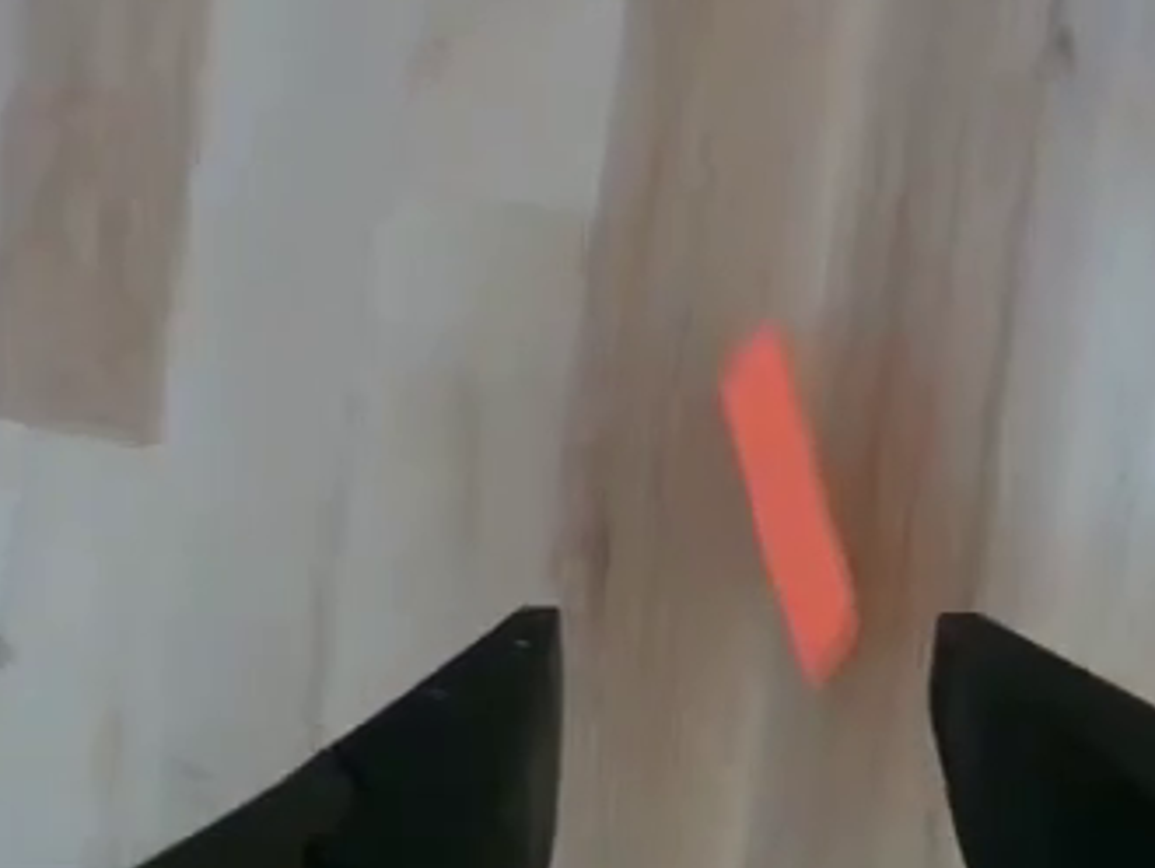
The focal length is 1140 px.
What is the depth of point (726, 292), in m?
0.21
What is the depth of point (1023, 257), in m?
0.20
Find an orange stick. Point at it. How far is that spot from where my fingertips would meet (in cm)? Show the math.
Where the fingertips would meet: pixel (752, 657), depth ≈ 10.9 cm
Orange stick: pixel (806, 565), depth ≈ 20.5 cm
Ahead = object depth − fingertip depth = 20.5 − 10.9 = 9.6 cm
Right of the fingertips ≈ 1.9 cm
Down from the fingertips ≈ 0.0 cm
Straight-line distance = √(ahead² + right² + down²) = √(9.6² + 1.9² + 0.0²) = 9.8 cm
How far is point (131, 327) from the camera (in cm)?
23.5
